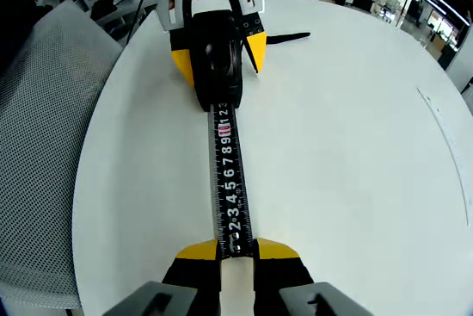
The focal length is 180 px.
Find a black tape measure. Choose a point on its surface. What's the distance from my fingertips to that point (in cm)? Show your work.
Where the fingertips would meet: at (243, 237), depth ≈ 12.5 cm
Black tape measure: at (234, 234), depth ≈ 11.5 cm
Ahead = object depth - fingertip depth = 11.5 - 12.5 = -1.0 cm
Right of the fingertips ≈ -0.7 cm
Down from the fingertips ≈ -0.8 cm
Total distance = sqrt(ahead^2 + right^2 + down^2) = sqrt((-1.0)^2 + (-0.7)^2 + (-0.8)^2) = 1.5 cm
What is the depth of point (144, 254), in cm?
12.0
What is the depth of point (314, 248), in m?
0.121
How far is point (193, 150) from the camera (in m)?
0.161
